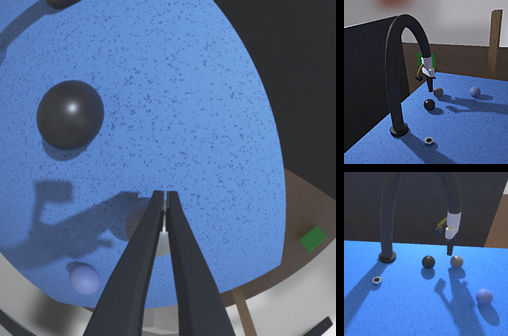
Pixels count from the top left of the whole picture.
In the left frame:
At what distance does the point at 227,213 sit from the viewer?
0.195 metres

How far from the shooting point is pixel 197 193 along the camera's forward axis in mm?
182

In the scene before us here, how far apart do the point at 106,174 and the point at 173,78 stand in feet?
0.434

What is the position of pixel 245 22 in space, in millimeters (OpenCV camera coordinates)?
(288, -541, 315)

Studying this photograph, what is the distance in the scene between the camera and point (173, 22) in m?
0.111

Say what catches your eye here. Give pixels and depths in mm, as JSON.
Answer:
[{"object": "ball", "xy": [70, 115], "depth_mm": 89}]

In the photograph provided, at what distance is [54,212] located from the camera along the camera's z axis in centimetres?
19.1

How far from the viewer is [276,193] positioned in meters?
0.188

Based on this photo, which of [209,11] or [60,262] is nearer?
[209,11]

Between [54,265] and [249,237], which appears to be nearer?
[249,237]

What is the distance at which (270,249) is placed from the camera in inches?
9.41

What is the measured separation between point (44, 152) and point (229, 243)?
0.317m

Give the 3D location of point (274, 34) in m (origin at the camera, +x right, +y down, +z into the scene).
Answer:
(0.337, -0.422, 0.258)

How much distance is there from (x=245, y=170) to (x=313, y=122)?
43.5 cm

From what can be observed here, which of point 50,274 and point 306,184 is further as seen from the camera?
point 306,184

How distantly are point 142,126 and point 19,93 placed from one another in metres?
0.204

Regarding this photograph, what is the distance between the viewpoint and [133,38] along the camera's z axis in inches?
4.63

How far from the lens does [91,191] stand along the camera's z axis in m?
0.178
